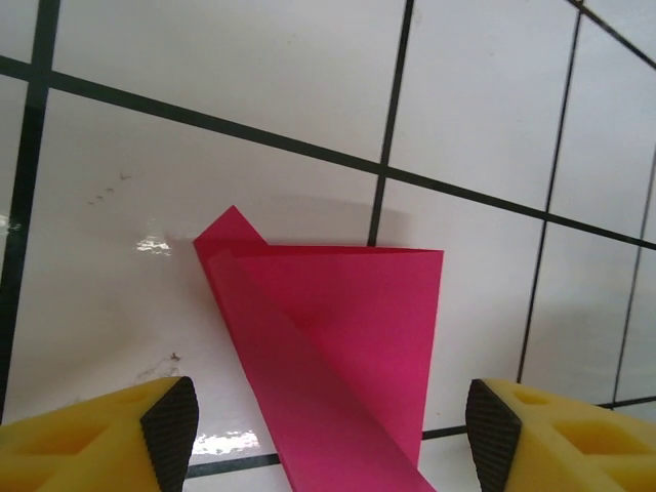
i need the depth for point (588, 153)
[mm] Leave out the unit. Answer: 206
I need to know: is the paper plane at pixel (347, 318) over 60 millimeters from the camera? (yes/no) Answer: yes
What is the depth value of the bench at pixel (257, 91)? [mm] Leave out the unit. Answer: 117
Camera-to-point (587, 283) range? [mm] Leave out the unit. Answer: 218
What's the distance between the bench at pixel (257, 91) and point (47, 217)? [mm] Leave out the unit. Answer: 64
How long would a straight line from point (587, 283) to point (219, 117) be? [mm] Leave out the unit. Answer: 209
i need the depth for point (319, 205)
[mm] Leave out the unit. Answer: 131
